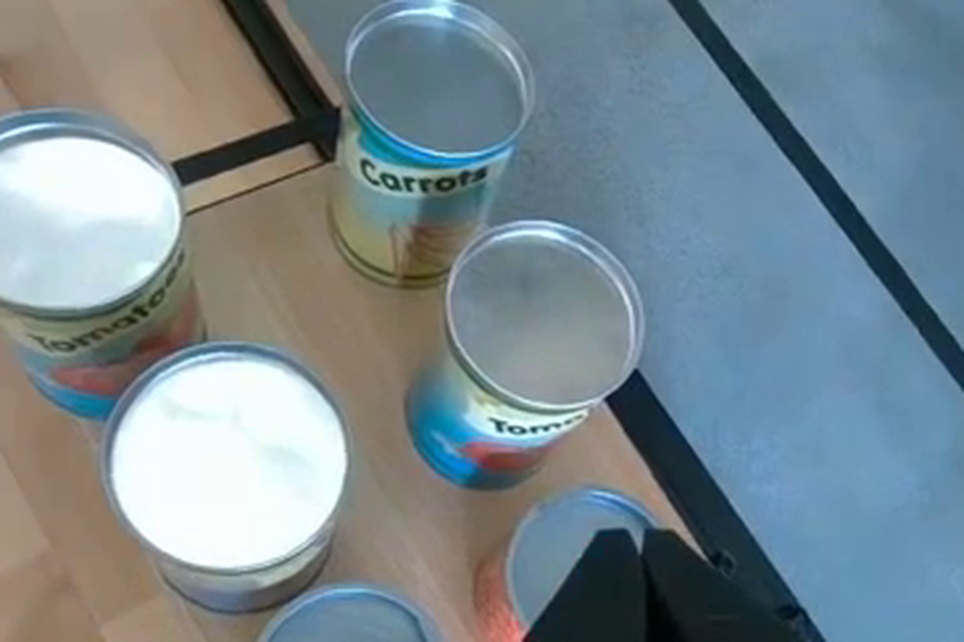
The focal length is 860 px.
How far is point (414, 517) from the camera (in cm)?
35.1
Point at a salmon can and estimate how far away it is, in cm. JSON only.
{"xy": [227, 430], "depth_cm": 24.4}
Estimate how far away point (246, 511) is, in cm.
23.9
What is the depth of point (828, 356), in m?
1.680
